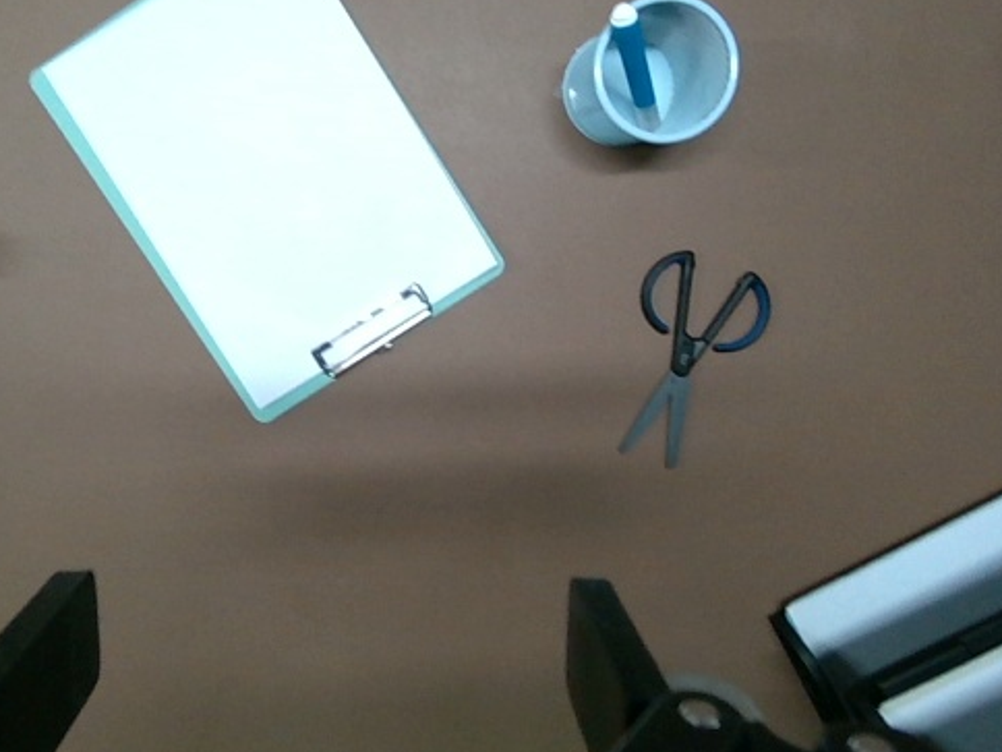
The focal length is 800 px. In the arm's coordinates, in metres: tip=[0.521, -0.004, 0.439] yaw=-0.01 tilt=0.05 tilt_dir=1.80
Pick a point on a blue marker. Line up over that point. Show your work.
Blue marker: pixel (634, 67)
Going straight down, the gripper lands at: (378, 344)
Error right in the image ≈ 0.166 m
Error up in the image ≈ 0.185 m
Image right, in the arm's axes = (cos(yaw), sin(yaw)) = (cos(-0.01), sin(-0.01)) = (1.000, -0.010)
Image up, in the arm's axes = (-sin(yaw), cos(yaw)) = (0.010, 1.000)
Move = error right * image right + error up * image up = 0.166 * (1.000, -0.010) + 0.185 * (0.010, 1.000) = (0.168, 0.183) m
Target = tip + move = (0.521, -0.004) + (0.168, 0.183) = (0.689, 0.179) m
Length of the move = sqrt(0.168^2 + 0.183^2) = 0.248 m
Lined up before the move (within 0.02 m)? 0.248 >= 0.02, so no
